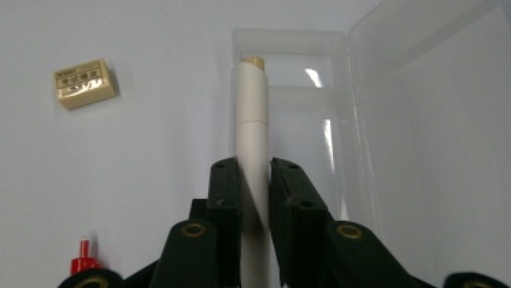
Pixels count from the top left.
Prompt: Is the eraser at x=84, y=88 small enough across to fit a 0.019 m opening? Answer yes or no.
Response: No

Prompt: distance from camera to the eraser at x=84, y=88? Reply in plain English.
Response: From the look of it, the eraser at x=84, y=88 is 0.179 m from the camera.

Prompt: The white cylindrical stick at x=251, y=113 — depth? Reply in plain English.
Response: The scene depth at the white cylindrical stick at x=251, y=113 is 0.094 m.

